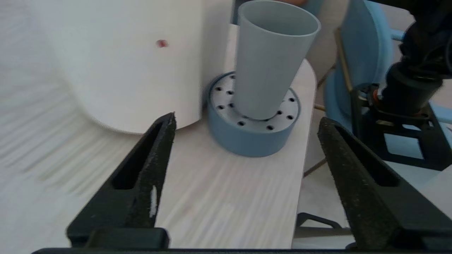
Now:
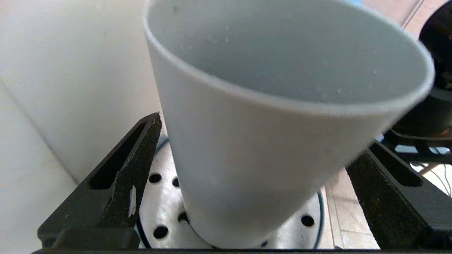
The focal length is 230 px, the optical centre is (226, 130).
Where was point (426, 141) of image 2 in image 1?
[401, 119]
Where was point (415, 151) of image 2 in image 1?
[391, 125]
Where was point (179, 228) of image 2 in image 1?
[228, 109]
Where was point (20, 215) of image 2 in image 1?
[183, 74]
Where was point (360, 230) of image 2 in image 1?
hidden
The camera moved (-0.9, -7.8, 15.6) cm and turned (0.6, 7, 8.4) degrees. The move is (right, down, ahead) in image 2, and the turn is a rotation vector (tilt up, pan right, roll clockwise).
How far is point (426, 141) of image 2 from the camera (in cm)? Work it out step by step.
Same point in image 1: (401, 119)
Lens distortion: small
Without the rotation = (401, 119) rotated by (-0.6, -7, -8.4) degrees = (357, 101)
Disparity in x = 357 - 426 = -69 px
Pixels from centre = 357 - 226 = 131 px
Depth = (focal length × move right - pixels from centre × move ahead) / disparity = (230 × (-0.9) - 131 × 15.6) / (-69) = (-207 - 2043.6) / (-69) = -2250.6 / (-69) = 32.6 cm
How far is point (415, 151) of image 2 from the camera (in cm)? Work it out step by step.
Same point in image 1: (391, 125)
Lens distortion: small
Without the rotation = (391, 125) rotated by (-0.6, -7, -8.4) degrees = (350, 107)
Disparity in x = 350 - 415 = -65 px
Pixels from centre = 350 - 226 = 124 px
Depth = (focal length × move right - pixels from centre × move ahead) / disparity = (230 × (-0.9) - 124 × 15.6) / (-65) = (-207 - 1934.4) / (-65) = -2141.4 / (-65) = 32.9 cm
